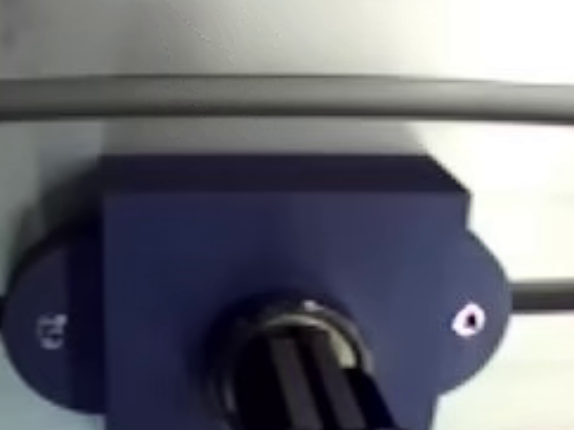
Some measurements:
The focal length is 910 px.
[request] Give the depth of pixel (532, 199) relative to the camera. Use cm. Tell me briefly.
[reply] From the lens, pixel (532, 199) is about 21.6 cm away.
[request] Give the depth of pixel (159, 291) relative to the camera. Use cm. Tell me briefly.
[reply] From the lens, pixel (159, 291) is about 17.7 cm away.
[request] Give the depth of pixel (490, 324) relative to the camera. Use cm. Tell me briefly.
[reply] From the lens, pixel (490, 324) is about 21.3 cm away.
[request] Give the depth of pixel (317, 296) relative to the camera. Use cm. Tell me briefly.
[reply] From the lens, pixel (317, 296) is about 18.5 cm away.
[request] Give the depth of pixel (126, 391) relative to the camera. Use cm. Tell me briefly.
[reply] From the lens, pixel (126, 391) is about 18.4 cm away.
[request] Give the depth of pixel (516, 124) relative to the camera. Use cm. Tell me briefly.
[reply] From the lens, pixel (516, 124) is about 20.8 cm away.
